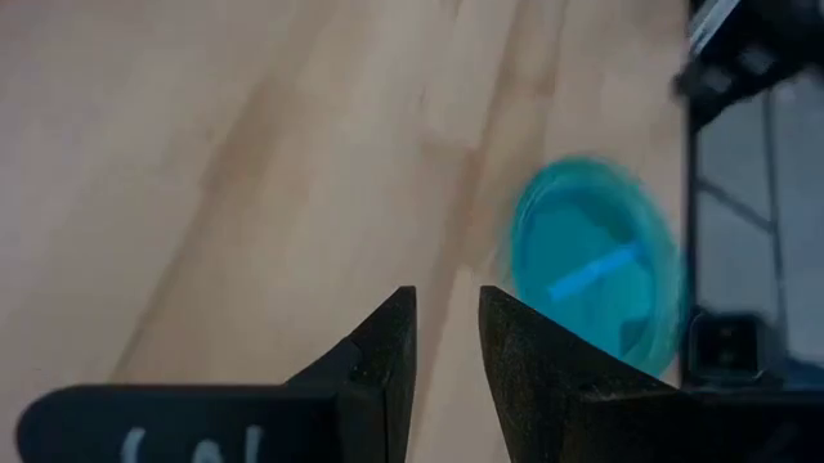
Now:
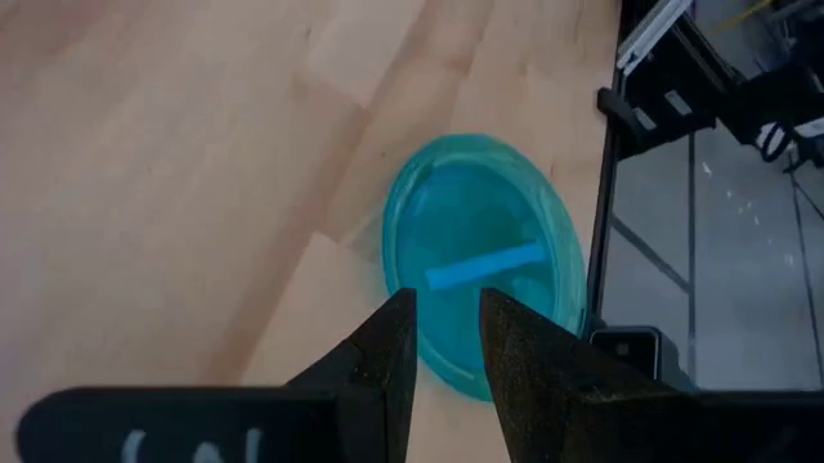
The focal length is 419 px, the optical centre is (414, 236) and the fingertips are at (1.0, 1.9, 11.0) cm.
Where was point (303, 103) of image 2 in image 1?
[429, 159]
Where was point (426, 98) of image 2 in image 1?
[523, 128]
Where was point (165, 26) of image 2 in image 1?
[323, 123]
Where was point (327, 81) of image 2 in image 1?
[443, 135]
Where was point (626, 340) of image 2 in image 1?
[728, 324]
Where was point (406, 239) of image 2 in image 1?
[528, 260]
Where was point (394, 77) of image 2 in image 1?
[495, 114]
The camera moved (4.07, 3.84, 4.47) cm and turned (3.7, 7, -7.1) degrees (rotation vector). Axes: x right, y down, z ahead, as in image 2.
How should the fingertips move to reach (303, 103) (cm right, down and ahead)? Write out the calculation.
Same point in image 1: (429, 159)
Lens distortion: small
Without the rotation = (429, 159) rotated by (-3.7, -7, 7.1) degrees = (386, 186)
Parallax in x = 386 - 303 = 83 px
Pixels from centre = 386 - 414 = -28 px
Depth = (focal length · move right - pixels from centre · move ahead) / parallax = (419 · 4.07 - (-28) · 4.47) / 83 = (1705.33 - (-125.16)) / 83 = 1830.49 / 83 = 22.1 cm
Right of the camera = (x - centre x) · depth / focal length = (303 - 414) · 22.1 / 419 = -5.9 cm
Down from the camera = (y - centre y) · depth / focal length = (103 - 236) · 22.1 / 419 = -7.0 cm
From the fingertips = (right, down, depth) - fingertips = (-5.9, -7.0, 22.1) - (1.0, 1.9, 11.0) = (-6.9, -8.9, 11.1) cm
If I closed now, would that point be between the fingertips? no
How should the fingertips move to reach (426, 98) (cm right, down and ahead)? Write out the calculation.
Same point in image 1: (523, 128)
Lens distortion: small
Without the rotation = (523, 128) rotated by (-3.7, -7, 7.1) degrees = (479, 169)
Parallax in y = 169 - 98 = 71 px
Pixels from centre = 169 - 236 = -67 px
Depth = (focal length · move down - pixels from centre · move ahead) / parallax = (419 · 3.84 - (-67) · 4.47) / 71 = (1608.96 - (-299.49)) / 71 = 1908.45 / 71 = 26.9 cm
Right of the camera = (x - centre x) · depth / focal length = (426 - 414) · 26.9 / 419 = 0.8 cm
Down from the camera = (y - centre y) · depth / focal length = (98 - 236) · 26.9 / 419 = -8.9 cm
From the fingertips = (right, down, depth) - fingertips = (0.8, -8.9, 26.9) - (1.0, 1.9, 11.0) = (-0.2, -10.8, 15.9) cm
If I closed now, would that point be between the fingertips? no
